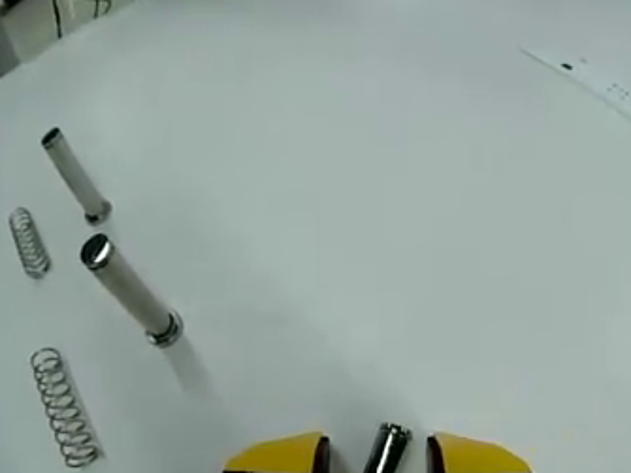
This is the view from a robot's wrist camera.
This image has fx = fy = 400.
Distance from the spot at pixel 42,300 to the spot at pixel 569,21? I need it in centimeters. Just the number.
54.8

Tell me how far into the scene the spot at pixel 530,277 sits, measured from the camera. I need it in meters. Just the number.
0.156

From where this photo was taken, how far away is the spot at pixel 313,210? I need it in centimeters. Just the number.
18.8

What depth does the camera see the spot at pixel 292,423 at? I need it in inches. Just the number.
5.1

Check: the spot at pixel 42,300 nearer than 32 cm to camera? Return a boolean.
True

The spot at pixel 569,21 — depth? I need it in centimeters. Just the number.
34.9

